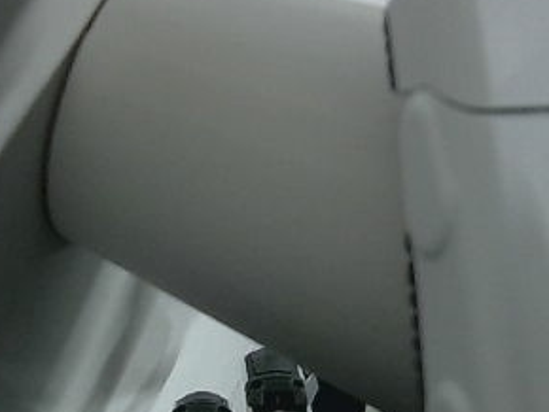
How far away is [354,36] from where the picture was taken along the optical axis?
0.368 feet

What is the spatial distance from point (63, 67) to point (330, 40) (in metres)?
0.04

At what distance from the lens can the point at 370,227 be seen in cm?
10.3

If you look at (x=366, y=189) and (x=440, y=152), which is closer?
(x=440, y=152)

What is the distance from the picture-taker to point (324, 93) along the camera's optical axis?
0.352 ft

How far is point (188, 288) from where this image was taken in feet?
0.39

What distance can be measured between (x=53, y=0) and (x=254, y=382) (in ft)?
0.47

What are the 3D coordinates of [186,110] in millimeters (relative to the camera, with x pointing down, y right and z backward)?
(-12, -11, -111)

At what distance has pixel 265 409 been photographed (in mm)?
230

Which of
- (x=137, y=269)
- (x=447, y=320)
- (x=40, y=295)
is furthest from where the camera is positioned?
(x=40, y=295)

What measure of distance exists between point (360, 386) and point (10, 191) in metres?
0.06

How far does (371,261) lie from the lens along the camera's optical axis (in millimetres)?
103

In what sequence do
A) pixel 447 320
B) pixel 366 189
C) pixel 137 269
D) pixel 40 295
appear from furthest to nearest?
pixel 40 295
pixel 137 269
pixel 366 189
pixel 447 320

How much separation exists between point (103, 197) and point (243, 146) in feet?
0.07

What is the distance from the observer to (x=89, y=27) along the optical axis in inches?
4.67

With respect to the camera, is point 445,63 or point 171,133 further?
point 171,133

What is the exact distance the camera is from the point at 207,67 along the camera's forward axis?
112 mm

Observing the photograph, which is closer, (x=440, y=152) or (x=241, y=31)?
(x=440, y=152)

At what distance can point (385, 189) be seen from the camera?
4.02 inches

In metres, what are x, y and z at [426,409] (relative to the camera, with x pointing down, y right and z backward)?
(0.019, 0.014, -0.082)

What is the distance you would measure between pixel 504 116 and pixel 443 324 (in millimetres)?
19

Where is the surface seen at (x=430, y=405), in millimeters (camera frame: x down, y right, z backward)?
(18, 14, -81)
